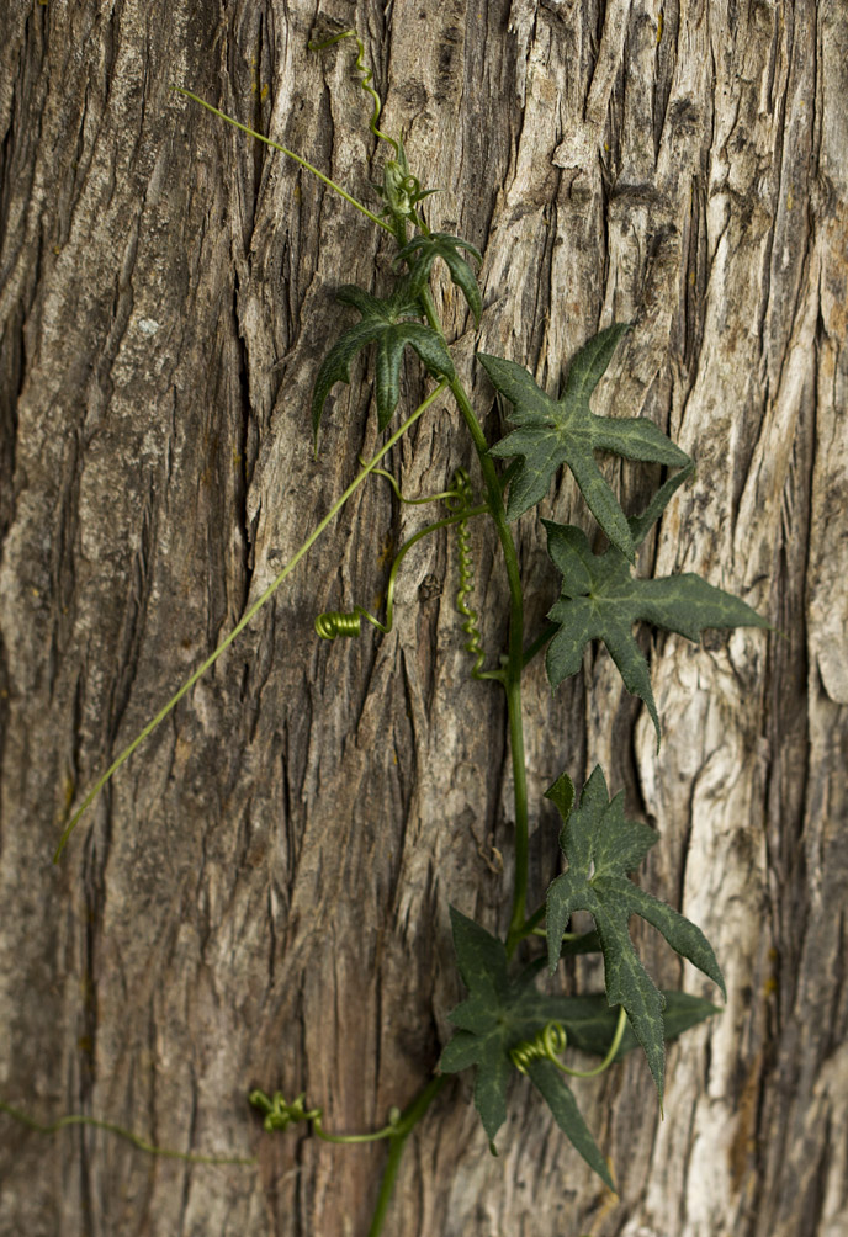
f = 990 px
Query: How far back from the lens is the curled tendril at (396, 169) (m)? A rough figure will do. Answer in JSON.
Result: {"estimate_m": 0.19}
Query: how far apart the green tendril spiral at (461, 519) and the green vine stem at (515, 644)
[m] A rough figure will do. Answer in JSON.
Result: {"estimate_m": 0.03}
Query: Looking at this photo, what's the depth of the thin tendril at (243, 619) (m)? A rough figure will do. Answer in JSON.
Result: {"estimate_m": 0.21}
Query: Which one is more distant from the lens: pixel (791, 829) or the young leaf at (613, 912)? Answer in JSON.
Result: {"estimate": "pixel (791, 829)"}
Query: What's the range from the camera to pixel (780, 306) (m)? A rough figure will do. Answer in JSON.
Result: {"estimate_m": 0.22}
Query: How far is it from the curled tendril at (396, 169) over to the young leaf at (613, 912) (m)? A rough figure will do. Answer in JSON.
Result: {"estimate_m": 0.15}
